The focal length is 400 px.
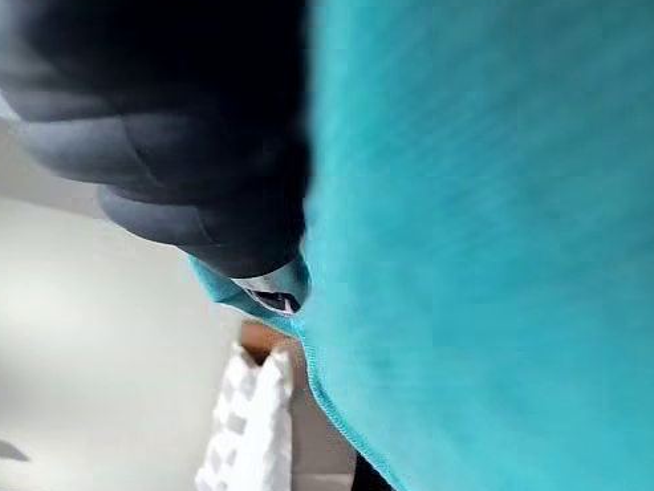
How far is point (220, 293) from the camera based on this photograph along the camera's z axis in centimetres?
13.3

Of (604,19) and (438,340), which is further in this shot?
(438,340)

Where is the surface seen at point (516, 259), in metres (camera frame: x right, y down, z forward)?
(0.024, 0.002, 0.049)

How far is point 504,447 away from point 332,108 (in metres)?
0.063

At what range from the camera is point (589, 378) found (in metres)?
0.050

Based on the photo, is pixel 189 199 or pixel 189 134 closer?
pixel 189 134

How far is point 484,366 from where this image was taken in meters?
0.062

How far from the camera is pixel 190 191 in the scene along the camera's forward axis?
70 millimetres

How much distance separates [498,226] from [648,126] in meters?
0.017

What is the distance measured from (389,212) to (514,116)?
0.069ft

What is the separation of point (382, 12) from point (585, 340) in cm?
5.4

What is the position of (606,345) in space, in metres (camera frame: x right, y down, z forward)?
(0.034, 0.012, 0.047)

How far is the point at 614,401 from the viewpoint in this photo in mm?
49

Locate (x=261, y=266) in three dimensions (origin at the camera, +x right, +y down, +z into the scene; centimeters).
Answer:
(-1.5, 0.5, 9.5)

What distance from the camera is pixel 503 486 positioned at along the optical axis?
71 millimetres

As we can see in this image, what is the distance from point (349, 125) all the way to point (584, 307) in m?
0.037

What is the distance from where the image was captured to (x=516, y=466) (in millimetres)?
67

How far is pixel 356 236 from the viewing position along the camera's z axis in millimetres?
72

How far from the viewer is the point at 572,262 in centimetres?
4.7

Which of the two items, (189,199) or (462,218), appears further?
(189,199)
